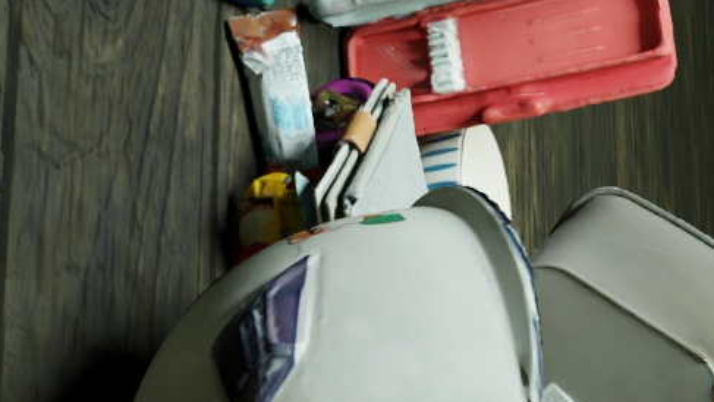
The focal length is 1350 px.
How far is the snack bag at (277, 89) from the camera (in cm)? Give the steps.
Edges: (261, 12), (288, 170)
Actual span ≈ 8.6 cm
Apparent span = √((288 - 261)² + (170 - 12)²) = 160 px
Distance = focal length × actual span / apparent span = 1350 × 8.6 / 160 = 72.6 cm
